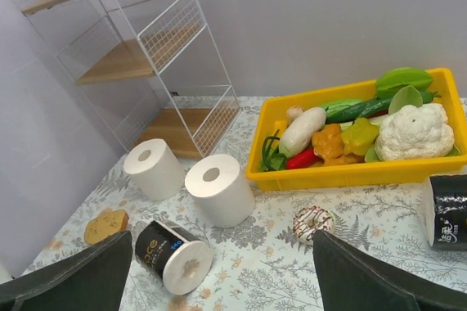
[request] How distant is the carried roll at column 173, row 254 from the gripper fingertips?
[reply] 38.4 cm.
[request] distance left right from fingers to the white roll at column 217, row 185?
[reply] 1.2 cm to the left.
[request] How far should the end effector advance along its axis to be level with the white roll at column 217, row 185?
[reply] 30.5 cm.
